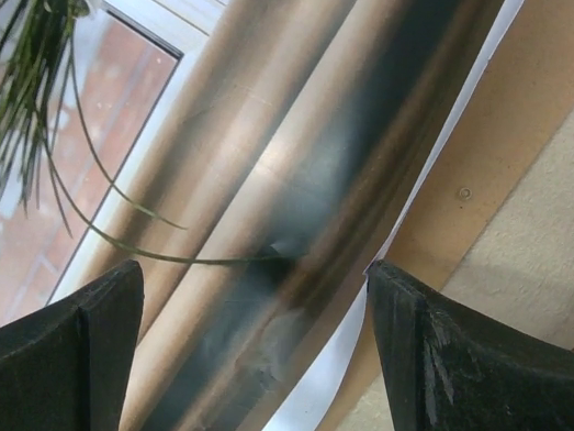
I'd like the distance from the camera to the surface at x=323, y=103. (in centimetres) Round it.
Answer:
I'd estimate 18 cm.
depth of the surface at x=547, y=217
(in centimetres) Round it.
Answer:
Looks like 16 cm.
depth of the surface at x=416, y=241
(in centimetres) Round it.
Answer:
I'd say 17 cm.
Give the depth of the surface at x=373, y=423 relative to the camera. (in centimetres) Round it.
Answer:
18 cm from the camera.
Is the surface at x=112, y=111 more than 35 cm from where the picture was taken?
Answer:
No
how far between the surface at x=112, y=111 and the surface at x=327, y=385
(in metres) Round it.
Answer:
Around 0.14 m.
